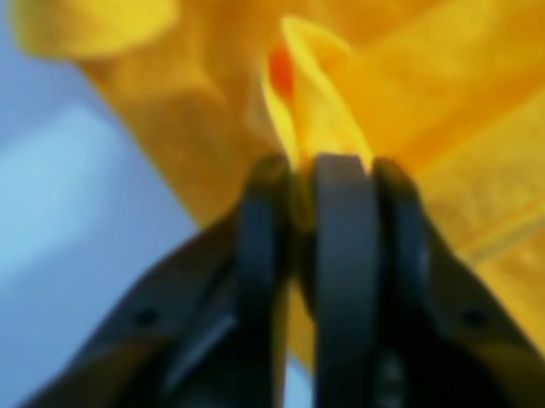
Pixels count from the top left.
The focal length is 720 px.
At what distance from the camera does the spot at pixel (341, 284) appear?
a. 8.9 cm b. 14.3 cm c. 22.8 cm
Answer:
a.
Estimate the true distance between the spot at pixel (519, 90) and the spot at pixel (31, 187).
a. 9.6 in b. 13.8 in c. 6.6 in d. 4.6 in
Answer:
d.
